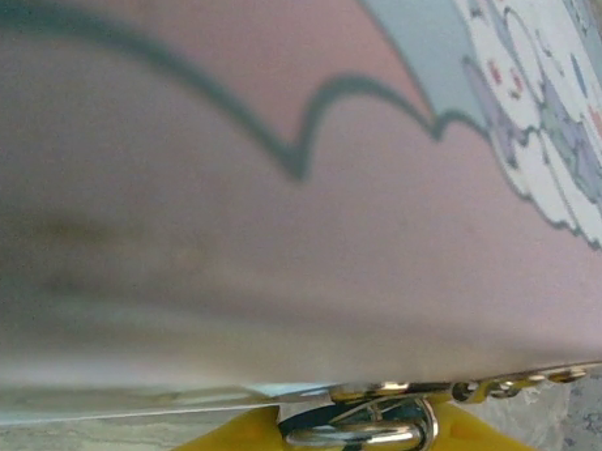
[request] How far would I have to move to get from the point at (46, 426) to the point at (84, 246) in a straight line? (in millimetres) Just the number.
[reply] 112
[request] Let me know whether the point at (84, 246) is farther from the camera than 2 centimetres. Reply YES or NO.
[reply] YES.
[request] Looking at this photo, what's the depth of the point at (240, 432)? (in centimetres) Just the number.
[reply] 7.5
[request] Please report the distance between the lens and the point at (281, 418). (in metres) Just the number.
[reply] 0.077
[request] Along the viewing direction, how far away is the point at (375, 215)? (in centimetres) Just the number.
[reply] 5.4
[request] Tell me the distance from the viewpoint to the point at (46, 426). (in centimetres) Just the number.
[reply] 12.8
